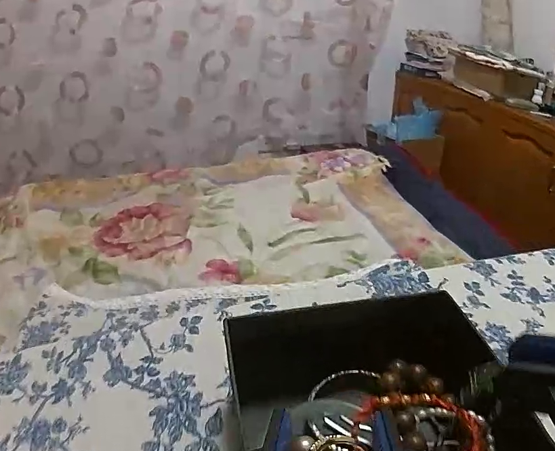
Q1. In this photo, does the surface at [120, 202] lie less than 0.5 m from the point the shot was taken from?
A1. No

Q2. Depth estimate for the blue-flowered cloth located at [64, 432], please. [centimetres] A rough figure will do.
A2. The camera sees the blue-flowered cloth located at [64, 432] at a depth of 20 cm.

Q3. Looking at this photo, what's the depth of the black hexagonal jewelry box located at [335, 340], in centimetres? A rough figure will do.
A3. From the lens, the black hexagonal jewelry box located at [335, 340] is about 22 cm away.

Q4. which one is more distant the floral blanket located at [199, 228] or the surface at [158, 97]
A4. Of the two, the floral blanket located at [199, 228] and the surface at [158, 97], the farther is the surface at [158, 97].

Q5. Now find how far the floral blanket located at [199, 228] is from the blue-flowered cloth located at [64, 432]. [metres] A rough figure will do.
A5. The distance of the blue-flowered cloth located at [64, 432] from the floral blanket located at [199, 228] is about 0.81 m.

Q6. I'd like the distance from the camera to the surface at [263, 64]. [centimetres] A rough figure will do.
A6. The surface at [263, 64] appears at a camera distance of 193 cm.

